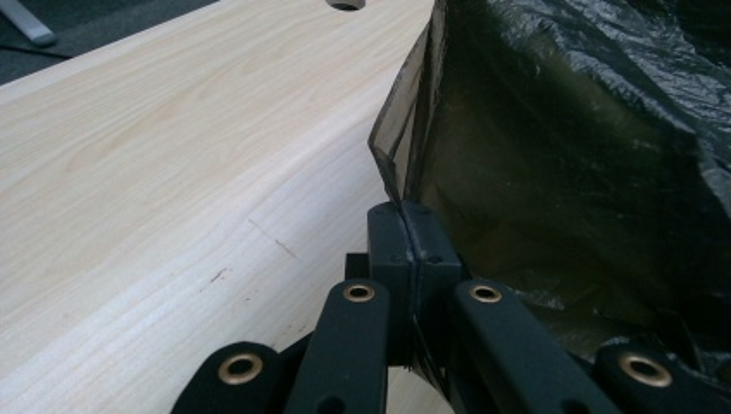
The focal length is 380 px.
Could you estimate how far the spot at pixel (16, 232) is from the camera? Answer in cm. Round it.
24 cm

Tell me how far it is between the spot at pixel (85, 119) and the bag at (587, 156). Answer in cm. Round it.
36 cm

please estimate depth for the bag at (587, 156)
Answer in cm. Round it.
11 cm

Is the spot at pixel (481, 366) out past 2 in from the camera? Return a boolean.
true

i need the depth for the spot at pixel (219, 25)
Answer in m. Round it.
0.39 m

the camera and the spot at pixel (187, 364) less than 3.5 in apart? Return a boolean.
false

